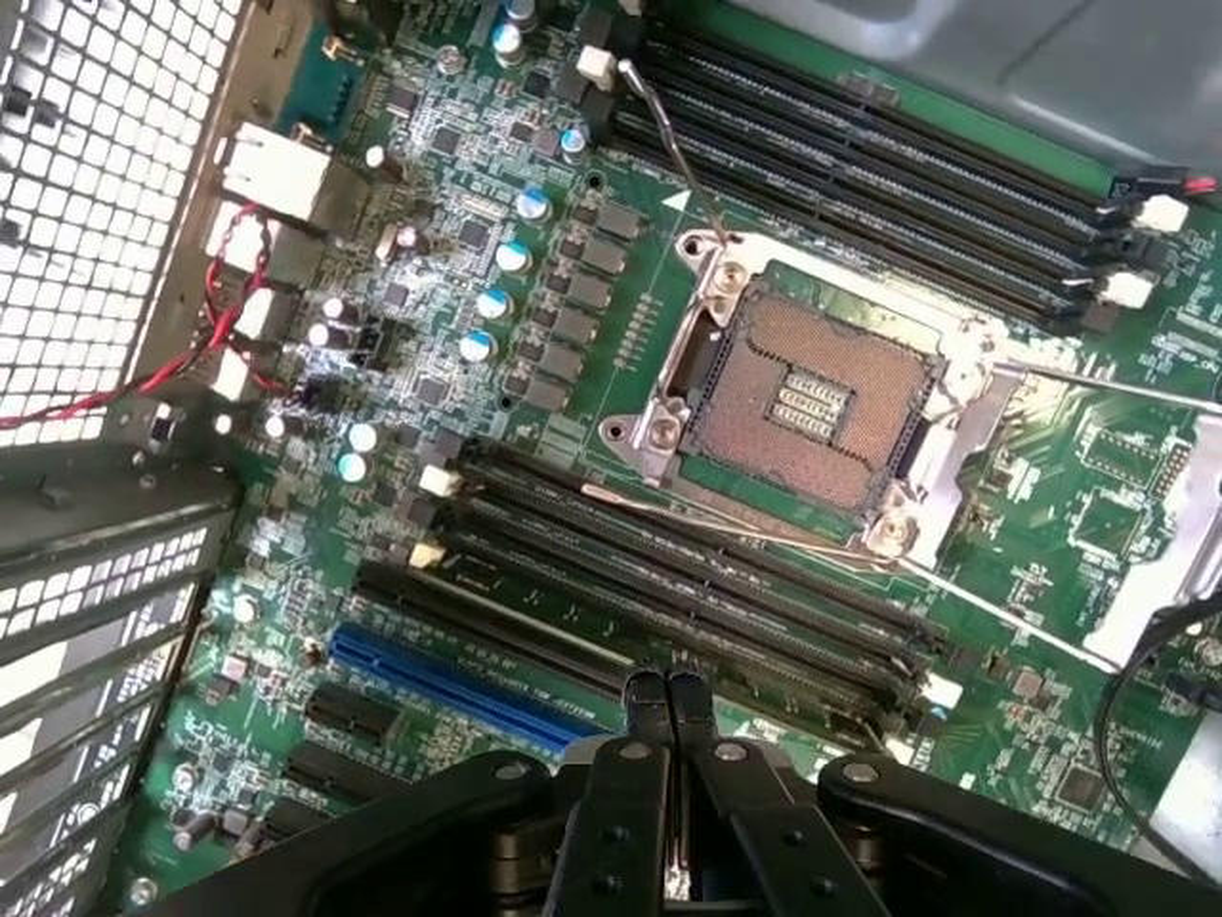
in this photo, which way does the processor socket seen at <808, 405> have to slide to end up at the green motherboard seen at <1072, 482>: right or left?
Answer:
right
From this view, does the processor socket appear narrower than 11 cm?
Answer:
yes
